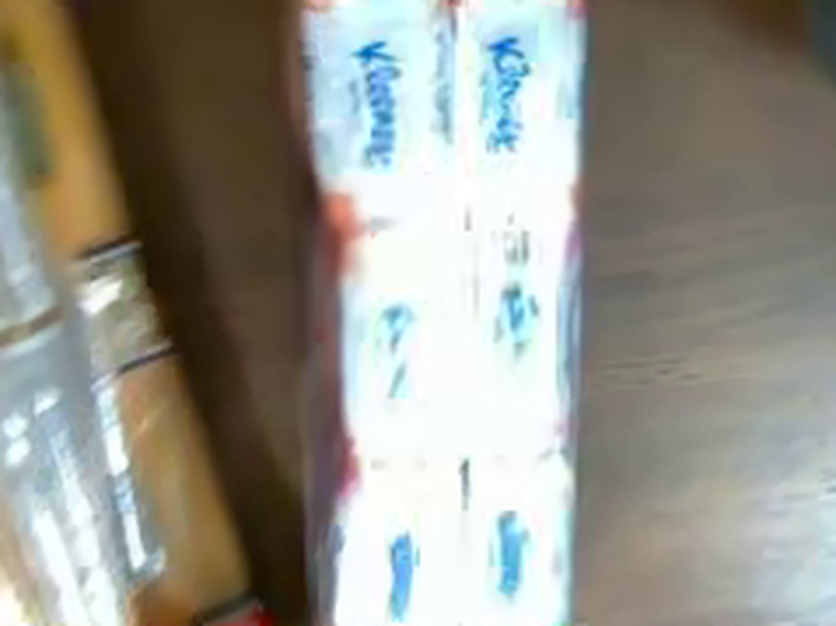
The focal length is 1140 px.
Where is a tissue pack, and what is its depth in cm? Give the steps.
Position in the image: (435, 246)
Endpoints: (323, 258), (578, 258)
Size in the image = 578 − 323 = 255 px
True size ≈ 5.6 cm
Distance from the camera = focal length × true size ÷ size in the image = 1140 × 5.6 ÷ 255 = 25.0 cm
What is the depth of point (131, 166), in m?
0.289
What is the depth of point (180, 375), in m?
0.295
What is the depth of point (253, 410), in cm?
31.5
